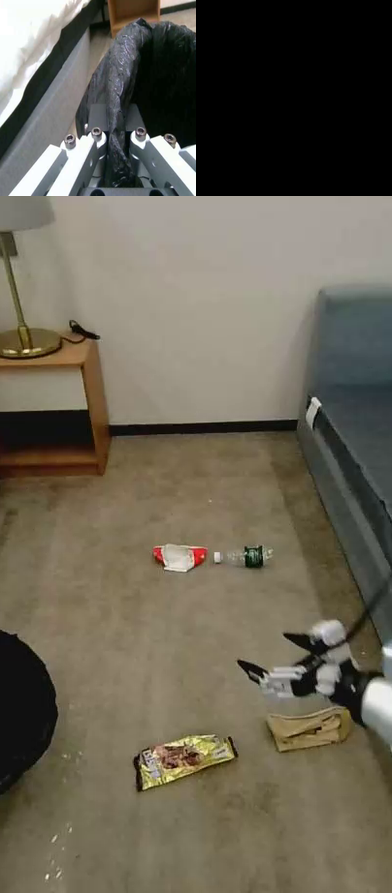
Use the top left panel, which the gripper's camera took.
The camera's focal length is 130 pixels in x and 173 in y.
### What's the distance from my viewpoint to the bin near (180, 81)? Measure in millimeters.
Roughly 183 millimeters.

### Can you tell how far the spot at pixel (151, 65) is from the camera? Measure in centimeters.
Roughly 17 centimeters.

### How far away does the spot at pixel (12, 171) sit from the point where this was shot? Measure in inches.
Roughly 14 inches.

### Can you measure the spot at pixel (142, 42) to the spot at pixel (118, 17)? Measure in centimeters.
Roughly 130 centimeters.

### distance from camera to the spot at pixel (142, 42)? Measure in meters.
Roughly 0.14 meters.

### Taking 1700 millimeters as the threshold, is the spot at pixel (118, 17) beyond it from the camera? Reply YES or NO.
NO.

